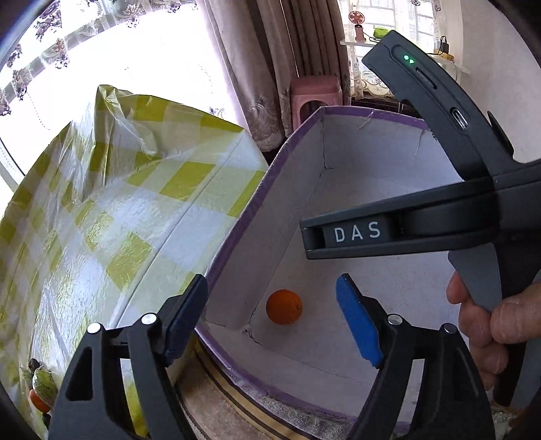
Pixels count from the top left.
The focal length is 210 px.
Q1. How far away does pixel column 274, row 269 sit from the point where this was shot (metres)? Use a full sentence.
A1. Pixel column 274, row 269 has a depth from the camera of 0.246m.

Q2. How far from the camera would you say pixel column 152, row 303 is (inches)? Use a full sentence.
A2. From the lens, pixel column 152, row 303 is about 5.5in away.

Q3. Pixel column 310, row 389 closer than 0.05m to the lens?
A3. No

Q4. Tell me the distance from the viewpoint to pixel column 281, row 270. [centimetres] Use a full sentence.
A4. From where the picture was taken, pixel column 281, row 270 is about 25.1cm away.

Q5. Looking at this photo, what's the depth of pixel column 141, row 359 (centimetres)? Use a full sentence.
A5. Pixel column 141, row 359 has a depth from the camera of 4.8cm.

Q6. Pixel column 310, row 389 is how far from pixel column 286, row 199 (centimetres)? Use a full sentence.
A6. The vector from pixel column 286, row 199 to pixel column 310, row 389 has a length of 19.0cm.

